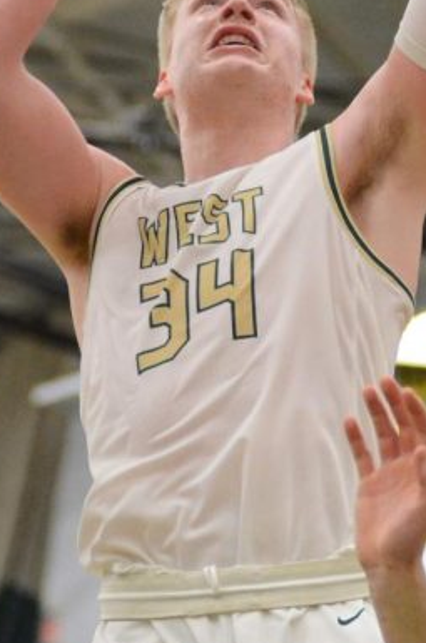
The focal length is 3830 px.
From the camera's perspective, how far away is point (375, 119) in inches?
221

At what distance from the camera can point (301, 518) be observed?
537 cm

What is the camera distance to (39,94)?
5856 mm

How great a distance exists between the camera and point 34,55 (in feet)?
72.5

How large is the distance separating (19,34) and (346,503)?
927 millimetres

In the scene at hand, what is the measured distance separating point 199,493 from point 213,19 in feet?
2.95

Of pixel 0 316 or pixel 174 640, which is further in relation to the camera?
pixel 0 316

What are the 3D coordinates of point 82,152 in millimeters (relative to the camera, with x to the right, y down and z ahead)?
(-201, -260, 5916)

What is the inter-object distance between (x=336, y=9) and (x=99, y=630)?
54.5ft

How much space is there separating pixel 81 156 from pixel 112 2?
14871 mm

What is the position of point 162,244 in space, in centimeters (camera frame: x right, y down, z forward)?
(-8, -12, 575)

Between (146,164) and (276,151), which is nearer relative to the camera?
(276,151)

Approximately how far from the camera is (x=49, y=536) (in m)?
27.2

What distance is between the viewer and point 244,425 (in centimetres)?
539

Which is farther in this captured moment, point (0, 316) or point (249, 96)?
point (0, 316)

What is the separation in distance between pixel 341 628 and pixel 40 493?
21.7 metres

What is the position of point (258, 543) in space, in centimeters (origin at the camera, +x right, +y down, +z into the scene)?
(6, 31, 534)

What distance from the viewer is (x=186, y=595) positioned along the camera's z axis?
536cm

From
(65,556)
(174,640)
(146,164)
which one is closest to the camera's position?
(174,640)

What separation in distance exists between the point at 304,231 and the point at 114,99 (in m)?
14.9

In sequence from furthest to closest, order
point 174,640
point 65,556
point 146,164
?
point 65,556 → point 146,164 → point 174,640

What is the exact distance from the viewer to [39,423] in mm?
27245

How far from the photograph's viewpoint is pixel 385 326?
5640mm
